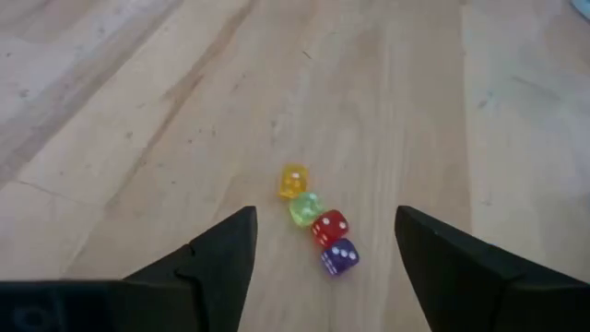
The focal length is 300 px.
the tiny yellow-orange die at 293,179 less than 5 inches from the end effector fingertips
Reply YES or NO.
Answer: YES
